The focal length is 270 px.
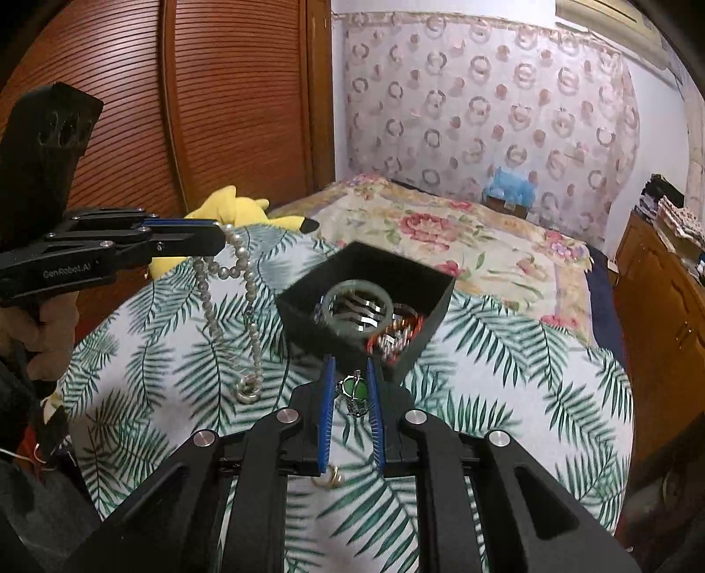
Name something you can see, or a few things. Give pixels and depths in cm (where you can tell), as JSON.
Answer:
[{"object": "black open box", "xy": [410, 357]}, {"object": "palm-leaf cloth", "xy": [506, 375], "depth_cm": 23.0}, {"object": "jade bangle", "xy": [359, 284]}, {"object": "pearl strand", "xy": [246, 287]}, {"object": "gold ring", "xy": [328, 478]}, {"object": "green pendant", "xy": [358, 390], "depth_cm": 12.4}]

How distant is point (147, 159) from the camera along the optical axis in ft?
2.117

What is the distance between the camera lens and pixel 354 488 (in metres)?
0.167

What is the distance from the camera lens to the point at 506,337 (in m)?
0.264

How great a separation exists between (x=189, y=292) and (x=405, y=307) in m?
0.300

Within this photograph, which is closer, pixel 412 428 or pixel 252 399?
pixel 412 428

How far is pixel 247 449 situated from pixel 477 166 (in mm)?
2107

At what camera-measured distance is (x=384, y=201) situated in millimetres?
1272

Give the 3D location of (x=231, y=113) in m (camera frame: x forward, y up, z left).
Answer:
(0.811, 0.720, 0.467)

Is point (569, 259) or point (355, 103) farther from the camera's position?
point (355, 103)

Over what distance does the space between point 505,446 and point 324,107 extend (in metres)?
2.357

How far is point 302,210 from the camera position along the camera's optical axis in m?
1.085

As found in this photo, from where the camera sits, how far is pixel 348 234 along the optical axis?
1008mm

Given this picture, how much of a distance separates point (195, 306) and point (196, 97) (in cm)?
86.3

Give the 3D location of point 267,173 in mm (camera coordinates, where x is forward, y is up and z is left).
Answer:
(1102, 565, 380)

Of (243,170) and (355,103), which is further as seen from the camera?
(355,103)

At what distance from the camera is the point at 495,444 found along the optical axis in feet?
0.203

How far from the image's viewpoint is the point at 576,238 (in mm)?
1420
